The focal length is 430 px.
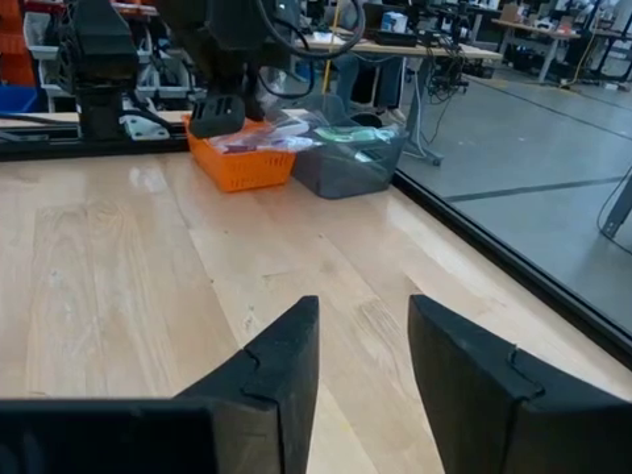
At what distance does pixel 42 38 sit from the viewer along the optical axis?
1901mm

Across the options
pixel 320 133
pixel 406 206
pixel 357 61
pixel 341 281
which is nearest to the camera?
pixel 341 281

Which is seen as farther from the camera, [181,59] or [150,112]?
[181,59]

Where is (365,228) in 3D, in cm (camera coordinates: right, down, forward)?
(5.8, -1.0, 50.2)

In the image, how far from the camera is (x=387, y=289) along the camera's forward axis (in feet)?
1.342

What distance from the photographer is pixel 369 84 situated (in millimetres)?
3463

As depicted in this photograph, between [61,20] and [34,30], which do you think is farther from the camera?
[34,30]

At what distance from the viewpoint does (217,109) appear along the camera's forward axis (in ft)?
1.375

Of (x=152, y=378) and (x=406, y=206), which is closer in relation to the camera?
(x=152, y=378)

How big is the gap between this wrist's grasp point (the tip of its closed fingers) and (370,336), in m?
0.254

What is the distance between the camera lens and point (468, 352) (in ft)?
0.236

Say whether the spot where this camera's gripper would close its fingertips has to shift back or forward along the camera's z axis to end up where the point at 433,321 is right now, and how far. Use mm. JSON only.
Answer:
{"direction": "back", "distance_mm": 22}

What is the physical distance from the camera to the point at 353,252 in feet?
1.501

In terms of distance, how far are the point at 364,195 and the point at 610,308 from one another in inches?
72.70

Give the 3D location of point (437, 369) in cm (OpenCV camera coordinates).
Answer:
(2.4, 2.6, 8.4)

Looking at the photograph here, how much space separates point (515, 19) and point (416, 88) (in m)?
3.078

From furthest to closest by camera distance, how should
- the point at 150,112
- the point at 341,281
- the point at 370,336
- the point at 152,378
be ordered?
the point at 150,112 > the point at 341,281 > the point at 370,336 > the point at 152,378

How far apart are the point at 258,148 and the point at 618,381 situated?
42.7 cm

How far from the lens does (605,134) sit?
14.502 ft

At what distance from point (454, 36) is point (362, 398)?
2.975 meters

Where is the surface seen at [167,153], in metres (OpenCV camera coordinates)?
(-0.213, -0.120, 0.613)

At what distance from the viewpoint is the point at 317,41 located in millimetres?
2195

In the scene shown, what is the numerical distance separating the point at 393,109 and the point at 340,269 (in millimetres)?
3411

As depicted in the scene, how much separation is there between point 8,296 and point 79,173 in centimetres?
23.4

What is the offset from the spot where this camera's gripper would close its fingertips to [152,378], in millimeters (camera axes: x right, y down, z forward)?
(-124, 78, 183)

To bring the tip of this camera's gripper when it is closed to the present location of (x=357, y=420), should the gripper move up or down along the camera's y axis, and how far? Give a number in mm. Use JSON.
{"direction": "down", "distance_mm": 104}

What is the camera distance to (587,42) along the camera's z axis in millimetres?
5084
